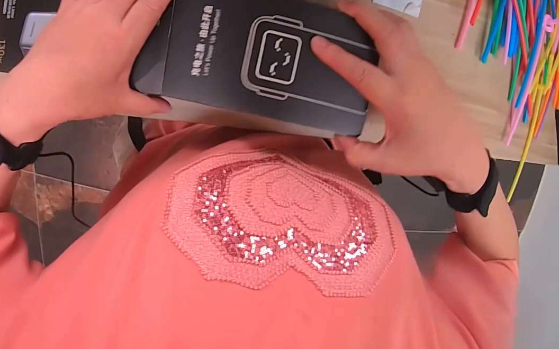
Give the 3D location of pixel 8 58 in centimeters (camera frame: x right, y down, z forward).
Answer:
(-24.2, -10.1, 20.5)

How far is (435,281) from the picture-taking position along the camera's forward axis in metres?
0.304

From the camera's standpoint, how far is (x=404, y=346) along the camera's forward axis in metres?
0.187

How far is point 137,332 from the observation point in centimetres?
14.6

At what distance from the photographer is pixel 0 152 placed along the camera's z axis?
168 mm

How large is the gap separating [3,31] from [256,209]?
0.274 metres

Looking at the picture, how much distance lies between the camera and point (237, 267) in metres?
0.188

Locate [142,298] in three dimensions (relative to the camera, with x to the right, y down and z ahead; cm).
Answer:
(-7.0, 7.1, 15.9)

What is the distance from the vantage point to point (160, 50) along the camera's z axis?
0.225 metres

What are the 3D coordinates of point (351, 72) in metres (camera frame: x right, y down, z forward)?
(0.055, -0.071, 0.227)

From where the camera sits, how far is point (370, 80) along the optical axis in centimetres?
22.4

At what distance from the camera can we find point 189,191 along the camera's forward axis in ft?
0.683

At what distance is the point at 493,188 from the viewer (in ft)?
0.848
